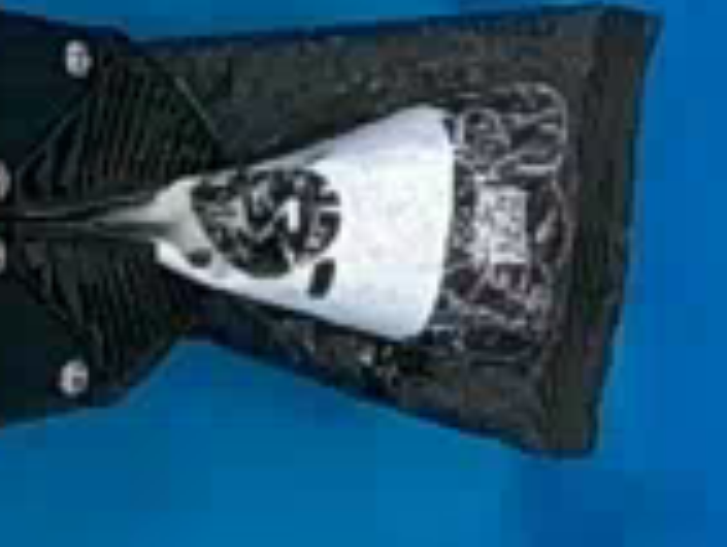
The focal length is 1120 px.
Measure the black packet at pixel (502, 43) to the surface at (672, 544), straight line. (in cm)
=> About 14.2 centimeters
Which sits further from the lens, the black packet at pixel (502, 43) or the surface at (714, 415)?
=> The surface at (714, 415)
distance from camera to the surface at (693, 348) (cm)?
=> About 26.1 centimeters
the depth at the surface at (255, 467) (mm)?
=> About 242 millimeters
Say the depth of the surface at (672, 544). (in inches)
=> About 10.8 inches
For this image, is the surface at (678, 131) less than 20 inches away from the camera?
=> Yes
